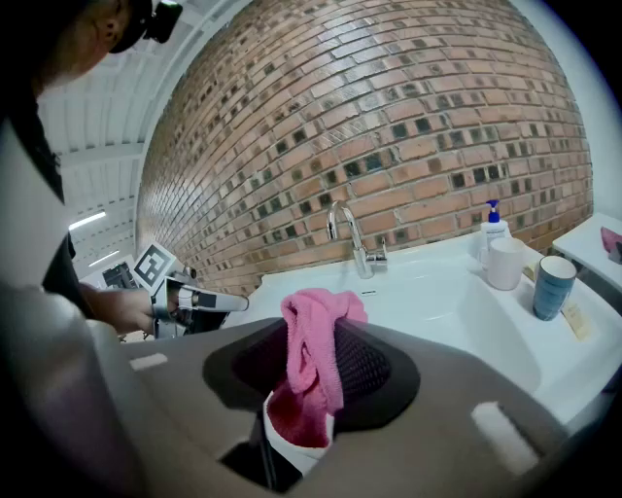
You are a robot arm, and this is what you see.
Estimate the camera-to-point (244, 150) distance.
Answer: 52.3 centimetres.
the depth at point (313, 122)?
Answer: 39.8 centimetres.
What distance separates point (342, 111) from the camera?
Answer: 35.6 centimetres.
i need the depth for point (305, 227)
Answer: 54.9 centimetres.
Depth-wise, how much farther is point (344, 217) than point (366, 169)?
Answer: 8.0 centimetres.
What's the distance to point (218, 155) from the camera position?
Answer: 58.0 centimetres.
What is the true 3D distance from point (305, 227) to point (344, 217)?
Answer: 15.1 centimetres.
